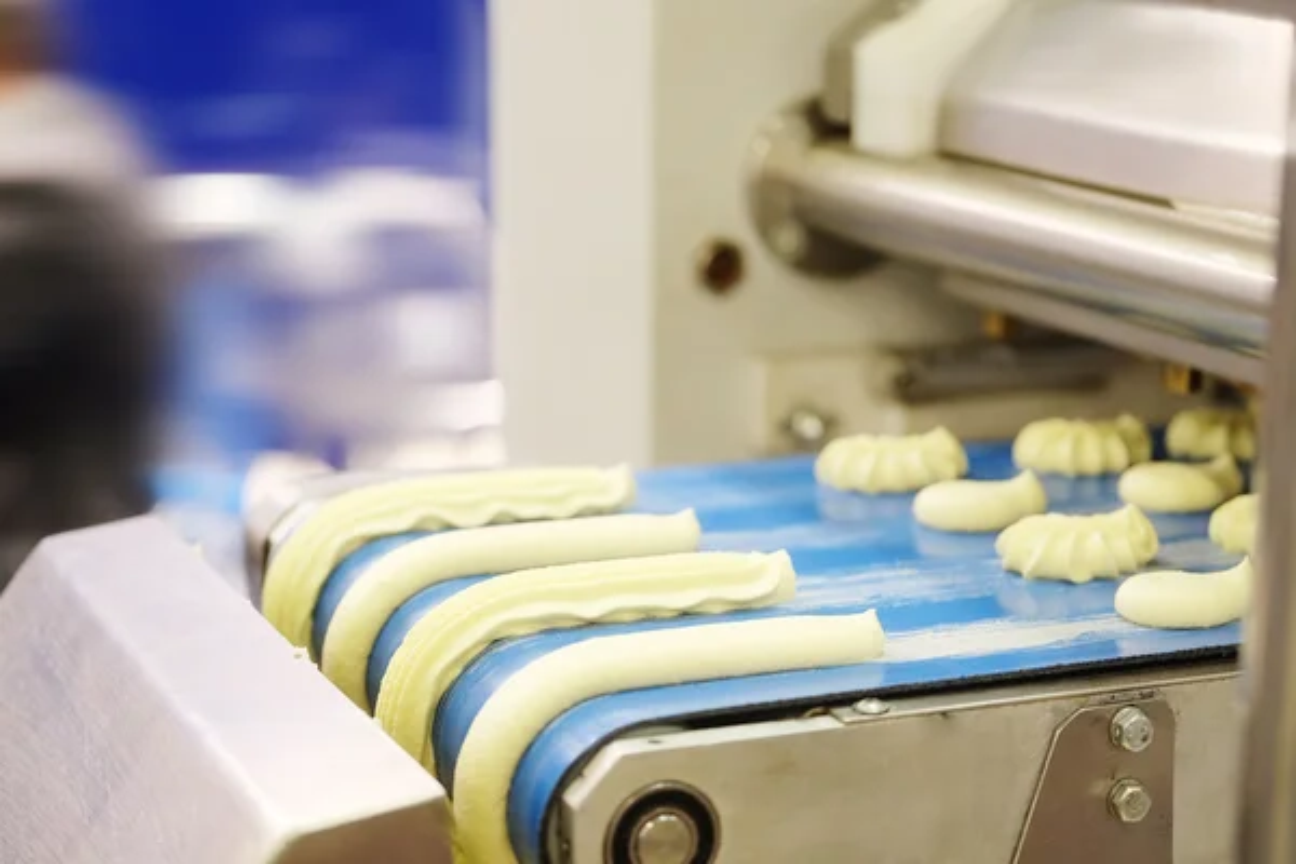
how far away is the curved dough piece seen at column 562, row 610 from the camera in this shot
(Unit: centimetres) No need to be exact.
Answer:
It's about 91 cm away.
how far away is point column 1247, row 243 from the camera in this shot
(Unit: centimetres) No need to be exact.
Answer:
It's about 97 cm away.
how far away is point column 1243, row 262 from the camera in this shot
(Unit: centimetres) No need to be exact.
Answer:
It's about 96 cm away.
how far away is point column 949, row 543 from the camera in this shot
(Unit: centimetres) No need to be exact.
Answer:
It's about 101 cm away.
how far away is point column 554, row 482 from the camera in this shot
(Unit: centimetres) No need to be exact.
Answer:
It's about 102 cm away.
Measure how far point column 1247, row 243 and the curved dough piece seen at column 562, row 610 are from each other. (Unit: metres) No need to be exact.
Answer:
Around 0.26 m, point to point.
